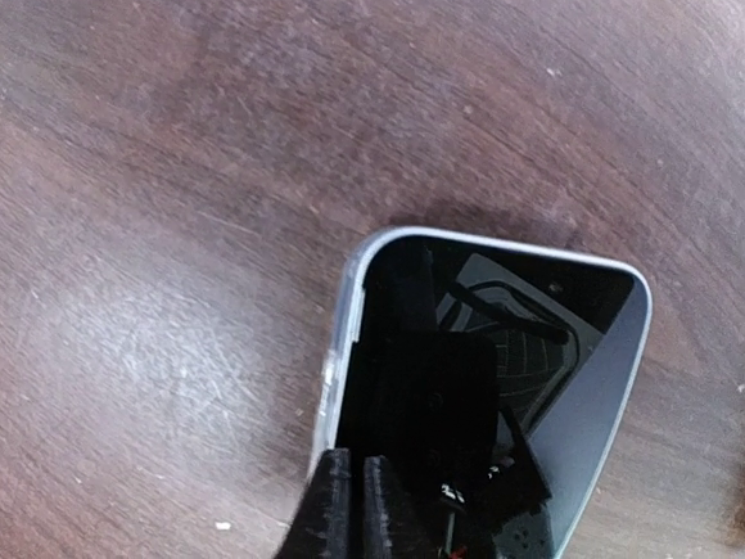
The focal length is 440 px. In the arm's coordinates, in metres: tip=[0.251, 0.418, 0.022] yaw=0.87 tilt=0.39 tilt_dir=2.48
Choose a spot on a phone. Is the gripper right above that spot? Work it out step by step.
Phone: pixel (486, 354)
Where the gripper would land: (358, 453)
Error right in the image ≈ 0.029 m
Error up in the image ≈ 0.029 m
Image right, in the arm's axes = (cos(yaw), sin(yaw)) = (cos(0.87), sin(0.87)) = (0.645, 0.764)
Image up, in the arm's axes = (-sin(yaw), cos(yaw)) = (-0.764, 0.645)
Move = error right * image right + error up * image up = 0.029 * (0.645, 0.764) + 0.029 * (-0.764, 0.645) = (-0.003, 0.041) m
New position = tip + move = (0.251, 0.418) + (-0.003, 0.041) = (0.248, 0.459) m
Distance to move = sqrt((-0.003)^2 + 0.041^2) = 0.041 m
Lined up (within 0.02 m)? 0.041 >= 0.02, so no
